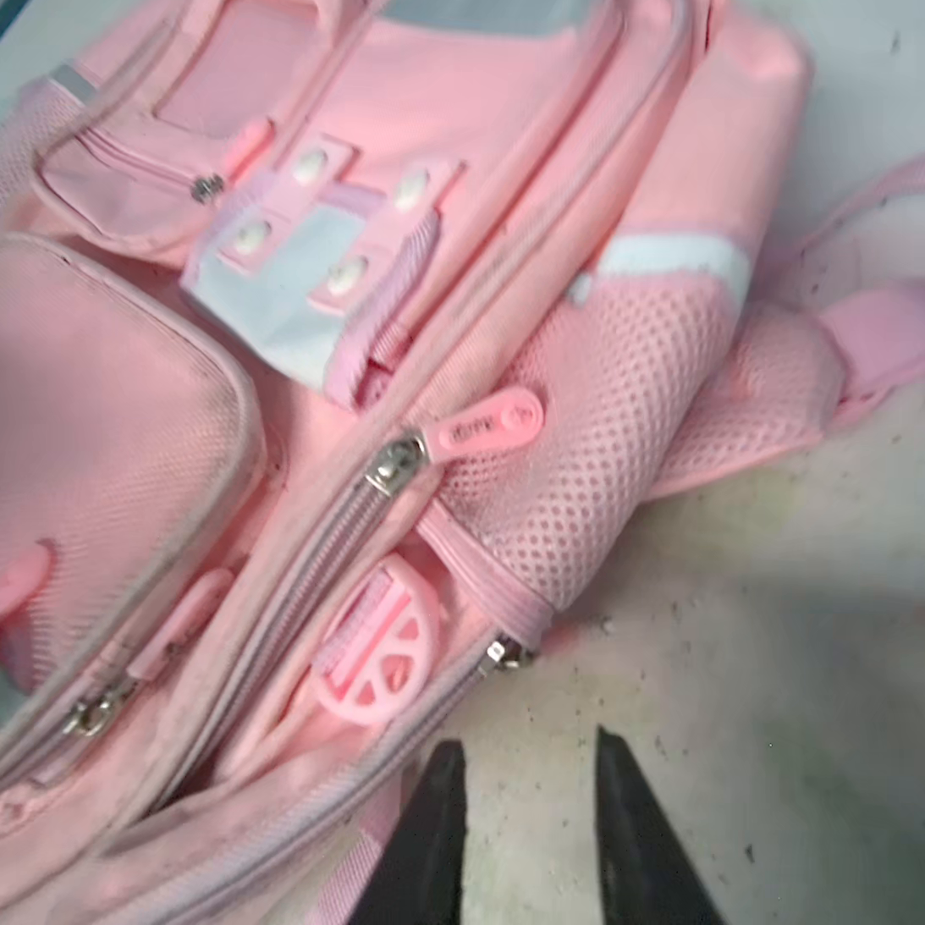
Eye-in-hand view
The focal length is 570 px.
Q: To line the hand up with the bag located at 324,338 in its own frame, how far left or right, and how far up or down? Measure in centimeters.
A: left 5.0 cm and up 4.2 cm
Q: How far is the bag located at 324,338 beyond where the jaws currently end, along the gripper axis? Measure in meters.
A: 0.085 m
